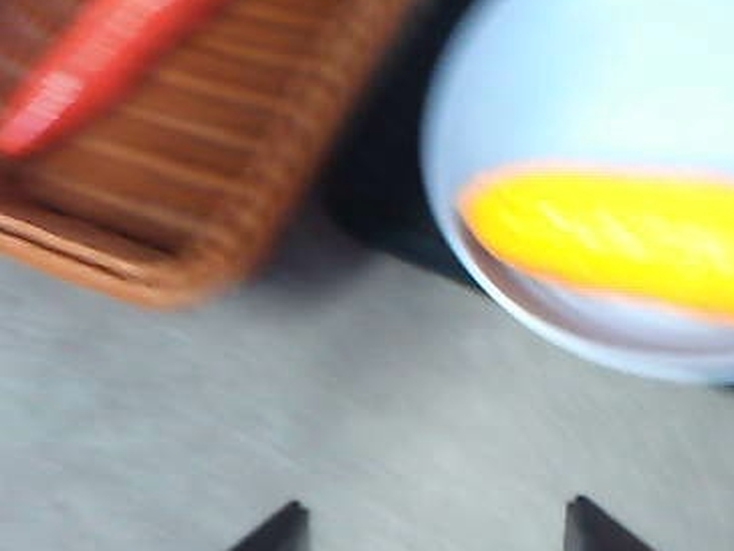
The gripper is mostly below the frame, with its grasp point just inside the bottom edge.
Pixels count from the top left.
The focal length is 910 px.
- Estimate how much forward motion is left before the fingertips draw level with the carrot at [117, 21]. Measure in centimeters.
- 30.6 centimeters.
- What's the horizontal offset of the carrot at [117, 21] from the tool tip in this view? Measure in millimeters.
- 135 millimeters left.
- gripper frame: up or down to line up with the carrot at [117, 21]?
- Up.
